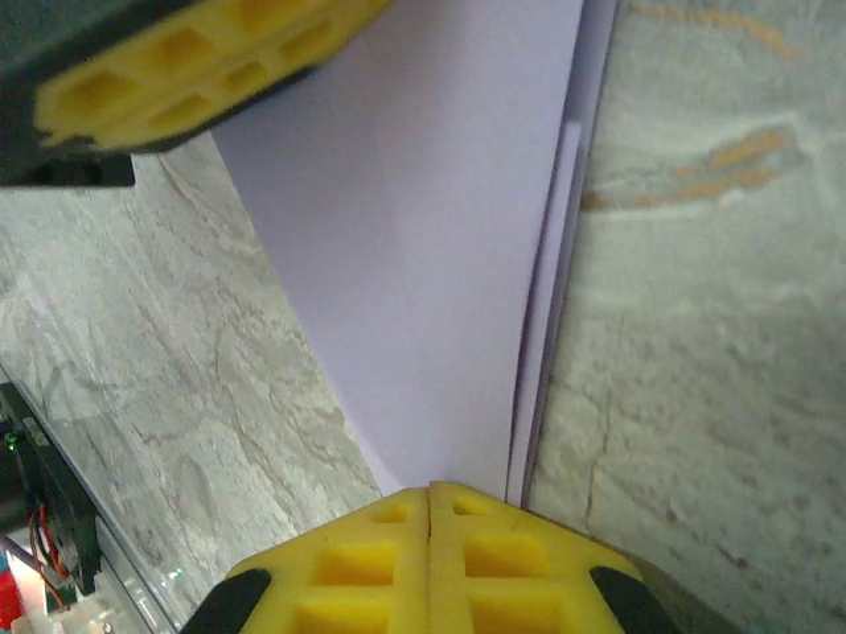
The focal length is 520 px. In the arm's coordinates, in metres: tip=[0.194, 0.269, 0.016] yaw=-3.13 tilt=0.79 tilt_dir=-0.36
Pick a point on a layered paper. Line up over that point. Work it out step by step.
Layered paper: at (423, 264)
Spot straight below the gripper: (442, 505)
Gap right in the image ≈ 0.001 m
Gap up in the image ≈ 0.045 m
Image right, in the arm's axes = (cos(yaw), sin(yaw)) = (cos(-3.13), sin(-3.13)) = (-1.000, -0.012)
Image up, in the arm's axes = (-sin(yaw), cos(yaw)) = (0.012, -1.000)
Move = gap right × image right + gap up × image up = 0.001 × (-1.000, -0.012) + 0.045 × (0.012, -1.000) = (0.000, -0.045) m
Goal = tip + move = (0.194, 0.269) + (0.000, -0.045) = (0.194, 0.224) m
Distance to move = √(0.000² + (-0.045)²) = 0.045 m
Lined up already (within 0.02 m)? 0.045 ≥ 0.02, so no
